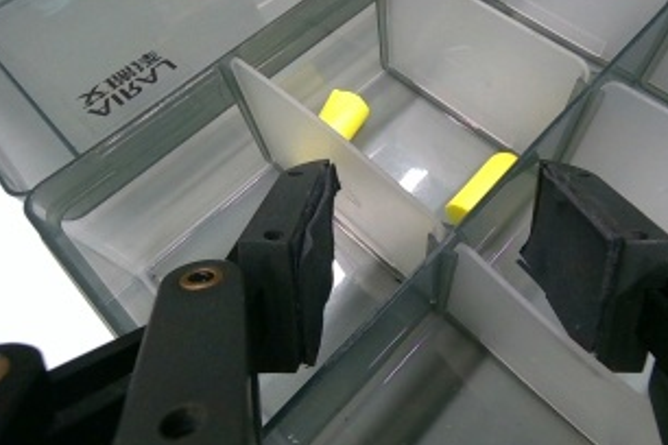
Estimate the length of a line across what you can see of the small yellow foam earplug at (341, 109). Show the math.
Real size ~ 1.2 cm
Opposite edges: (328, 99), (361, 124)
Size in pixels = sqrt((361 - 328)**2 + (124 - 99)**2) = 41 px
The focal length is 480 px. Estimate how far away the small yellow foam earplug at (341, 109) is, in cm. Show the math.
Depth = focal length * real size / size in pixels = 480 * 1.2 / 41 = 14.0 cm
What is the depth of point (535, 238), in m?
0.086
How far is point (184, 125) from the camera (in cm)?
10.9
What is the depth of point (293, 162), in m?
0.122
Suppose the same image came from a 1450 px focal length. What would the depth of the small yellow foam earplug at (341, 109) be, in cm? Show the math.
Depth = focal length * real size / size in pixels = 1450 * 1.2 / 41 = 42.4 cm
